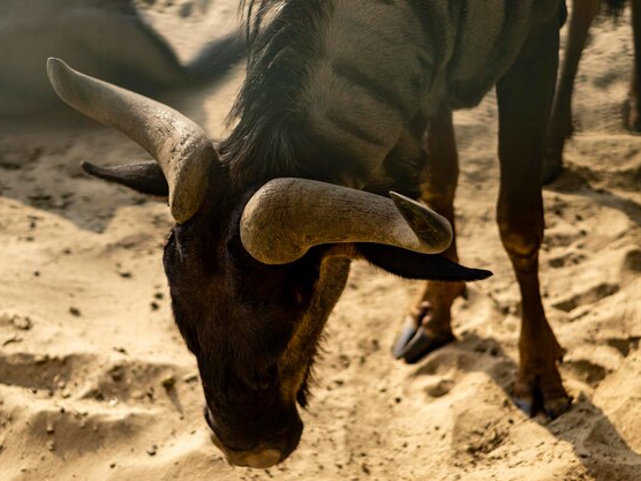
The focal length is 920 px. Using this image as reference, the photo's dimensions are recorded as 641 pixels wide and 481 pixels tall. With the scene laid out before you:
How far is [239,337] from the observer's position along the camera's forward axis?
3103 mm

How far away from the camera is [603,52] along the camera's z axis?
7563 millimetres

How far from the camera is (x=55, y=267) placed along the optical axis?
5501 mm

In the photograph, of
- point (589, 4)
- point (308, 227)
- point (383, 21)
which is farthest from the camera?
point (589, 4)

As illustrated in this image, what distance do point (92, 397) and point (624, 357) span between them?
2.65 metres

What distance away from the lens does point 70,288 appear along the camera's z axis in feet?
17.5

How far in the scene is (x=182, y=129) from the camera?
3.23 metres

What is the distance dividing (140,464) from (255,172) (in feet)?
5.93

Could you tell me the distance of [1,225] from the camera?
5.86 m

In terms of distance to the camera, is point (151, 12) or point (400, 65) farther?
point (151, 12)

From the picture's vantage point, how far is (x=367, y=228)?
2.86 metres

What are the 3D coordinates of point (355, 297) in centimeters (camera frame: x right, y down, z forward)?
(21, 34, 553)

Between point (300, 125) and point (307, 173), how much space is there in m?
0.19

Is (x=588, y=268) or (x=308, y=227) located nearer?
(x=308, y=227)

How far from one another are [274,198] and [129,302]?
106 inches

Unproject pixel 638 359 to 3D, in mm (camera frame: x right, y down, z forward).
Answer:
(1554, 581, 4481)

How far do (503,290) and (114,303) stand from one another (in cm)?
226

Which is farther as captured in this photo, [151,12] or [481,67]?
[151,12]

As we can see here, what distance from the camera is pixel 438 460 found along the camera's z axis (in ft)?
14.0

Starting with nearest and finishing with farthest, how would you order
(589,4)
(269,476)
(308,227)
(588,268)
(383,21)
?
(308,227) → (383,21) → (269,476) → (588,268) → (589,4)

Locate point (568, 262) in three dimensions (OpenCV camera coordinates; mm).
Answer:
(1485, 131, 5478)

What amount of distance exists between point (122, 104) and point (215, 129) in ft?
11.8

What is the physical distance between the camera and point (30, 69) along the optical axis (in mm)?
7700
